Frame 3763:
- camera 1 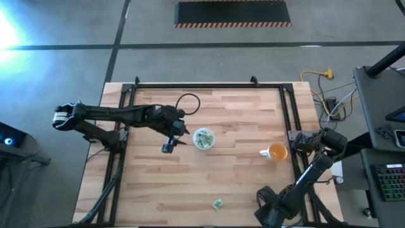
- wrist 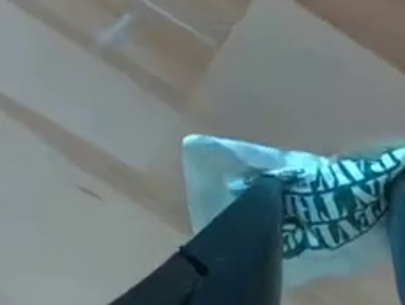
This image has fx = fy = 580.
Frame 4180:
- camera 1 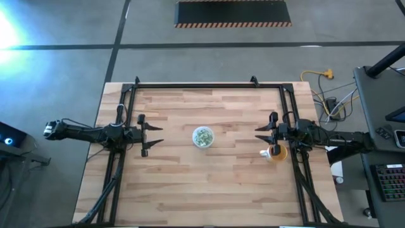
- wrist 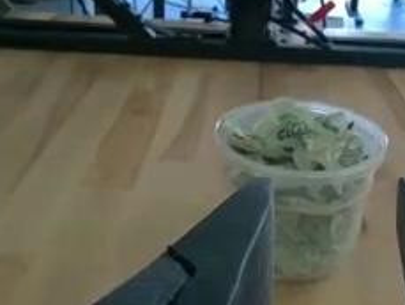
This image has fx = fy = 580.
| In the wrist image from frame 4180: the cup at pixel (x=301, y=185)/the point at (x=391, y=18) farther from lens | the point at (x=391, y=18) |
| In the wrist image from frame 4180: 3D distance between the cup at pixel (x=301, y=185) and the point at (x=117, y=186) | 194mm |
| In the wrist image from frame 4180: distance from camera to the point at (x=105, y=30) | 775mm |
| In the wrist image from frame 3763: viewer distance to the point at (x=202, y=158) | 107mm |
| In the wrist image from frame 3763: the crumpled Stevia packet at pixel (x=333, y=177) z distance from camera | 104mm |
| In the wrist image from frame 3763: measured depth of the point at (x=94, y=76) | 104mm |
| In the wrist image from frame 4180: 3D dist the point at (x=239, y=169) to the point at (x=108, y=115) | 291mm |
